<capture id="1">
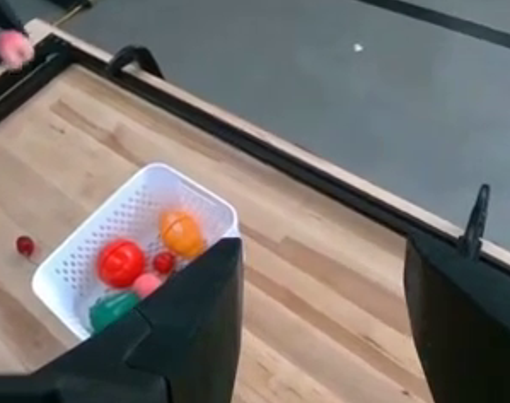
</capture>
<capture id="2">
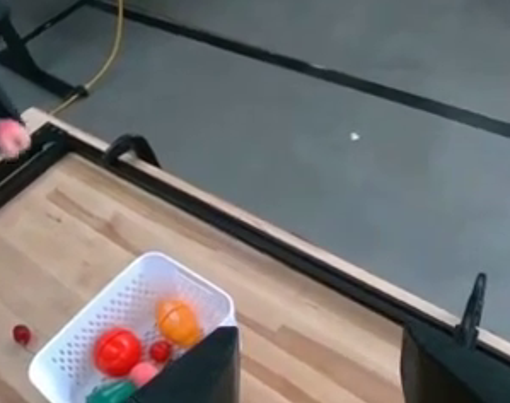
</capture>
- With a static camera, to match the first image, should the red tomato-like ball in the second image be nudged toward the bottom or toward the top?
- Toward the top.
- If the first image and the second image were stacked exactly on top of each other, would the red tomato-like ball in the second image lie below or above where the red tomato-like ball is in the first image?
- Below.
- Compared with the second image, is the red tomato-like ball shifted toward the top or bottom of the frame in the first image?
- Top.
